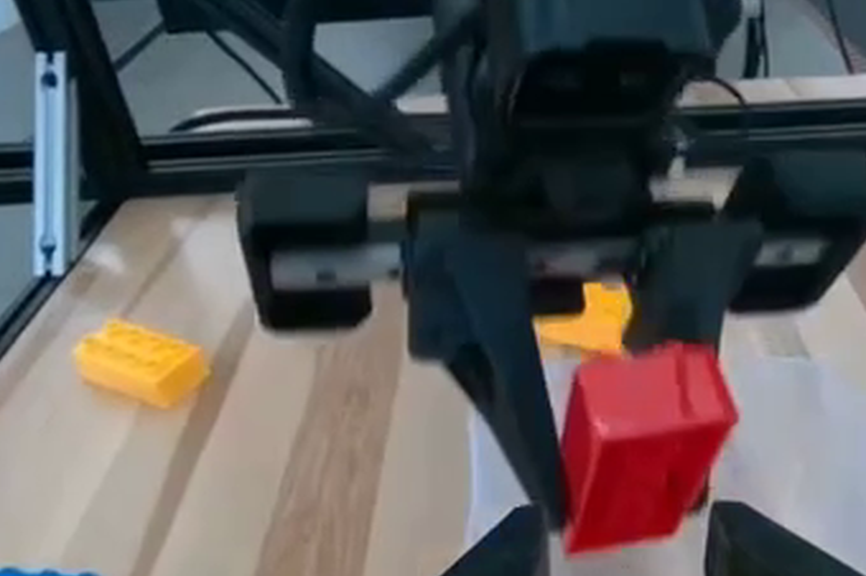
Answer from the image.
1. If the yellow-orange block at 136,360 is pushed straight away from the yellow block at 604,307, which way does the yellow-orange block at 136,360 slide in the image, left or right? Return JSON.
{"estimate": "left"}
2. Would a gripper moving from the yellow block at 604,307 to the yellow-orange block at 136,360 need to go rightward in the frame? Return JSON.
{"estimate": "no"}
